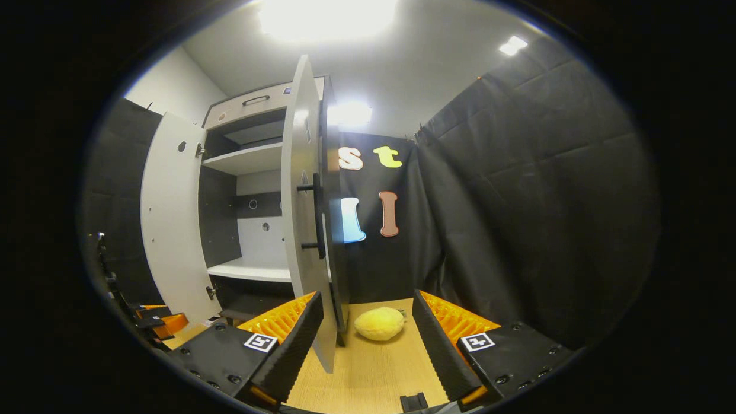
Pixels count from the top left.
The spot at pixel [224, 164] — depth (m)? 0.560
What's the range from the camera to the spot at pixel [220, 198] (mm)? 625
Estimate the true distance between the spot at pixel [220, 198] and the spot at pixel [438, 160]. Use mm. 1306
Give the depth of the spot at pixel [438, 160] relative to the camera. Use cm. 122.1
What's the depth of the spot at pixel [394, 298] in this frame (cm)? 106.3
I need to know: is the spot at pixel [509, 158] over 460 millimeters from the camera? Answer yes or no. yes
